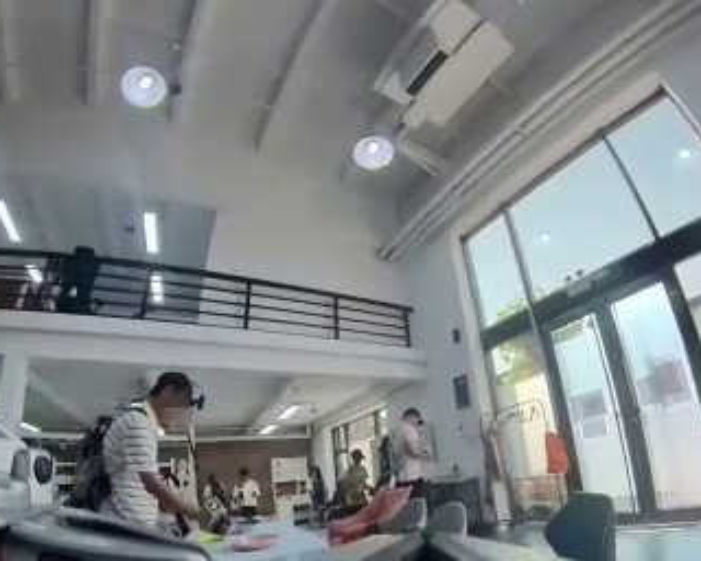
Out of the surface at (410, 502) and the surface at (277, 452), which one is the farther away? Format: JSON
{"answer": "surface at (277, 452)"}
Which object lies further away from the lens, the surface at (699, 117) or the surface at (480, 64)? Format: JSON
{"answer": "surface at (480, 64)"}
dist the surface at (432, 432) to the surface at (134, 325) (feet)? Format: JSON
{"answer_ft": 13.6}
distance camera the surface at (134, 325)
[feet] Format: JSON
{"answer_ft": 11.8}
